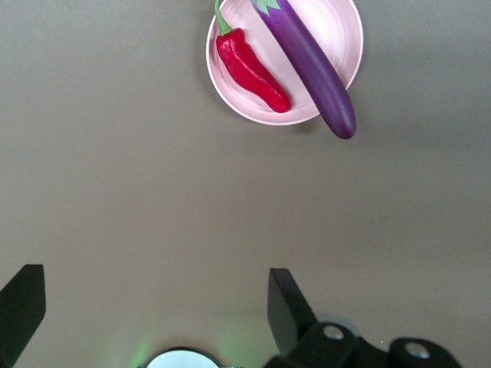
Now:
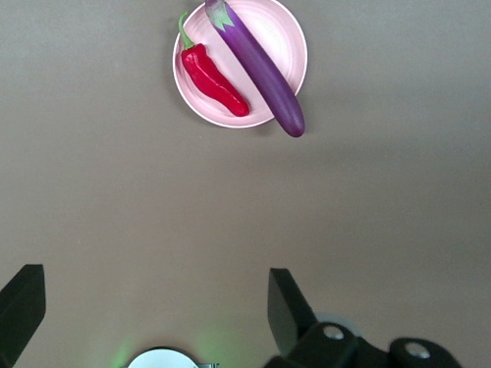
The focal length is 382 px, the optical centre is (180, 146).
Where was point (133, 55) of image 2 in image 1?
[161, 39]
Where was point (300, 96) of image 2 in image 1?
[352, 91]
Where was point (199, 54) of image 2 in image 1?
[237, 41]
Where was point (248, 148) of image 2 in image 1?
[287, 147]
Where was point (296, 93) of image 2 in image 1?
[347, 87]
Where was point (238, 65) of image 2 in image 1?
[280, 53]
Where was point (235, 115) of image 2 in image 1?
[274, 110]
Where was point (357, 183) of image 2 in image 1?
[409, 188]
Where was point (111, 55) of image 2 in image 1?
[136, 39]
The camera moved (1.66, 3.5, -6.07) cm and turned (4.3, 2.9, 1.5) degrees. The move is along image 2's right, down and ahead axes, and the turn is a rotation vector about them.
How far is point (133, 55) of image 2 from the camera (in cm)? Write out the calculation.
Same point in image 1: (161, 39)
Lens distortion: small
Without the rotation = (161, 39) rotated by (-4.3, -2.9, -1.5) degrees = (140, 70)
Shift in y = 70 - 55 = 15 px
Pixels from centre = 70 - 146 = -76 px
Depth = (focal length * move down - pixels from centre * move ahead) / shift = (382 * 3.5 - (-76) * (-6.07)) / 15 = (1337 - 461.32) / 15 = 875.68 / 15 = 58.4 cm
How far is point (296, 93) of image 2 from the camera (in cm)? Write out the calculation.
Same point in image 1: (347, 87)
Lens distortion: small
Without the rotation = (347, 87) rotated by (-4.3, -2.9, -1.5) degrees = (322, 113)
Shift in x = 322 - 296 = 26 px
Pixels from centre = 322 - 180 = 142 px
Depth = (focal length * move right - pixels from centre * move ahead) / shift = (382 * 1.66 - 142 * (-6.07)) / 26 = (634.12 - (-861.94)) / 26 = 1496.06 / 26 = 57.5 cm
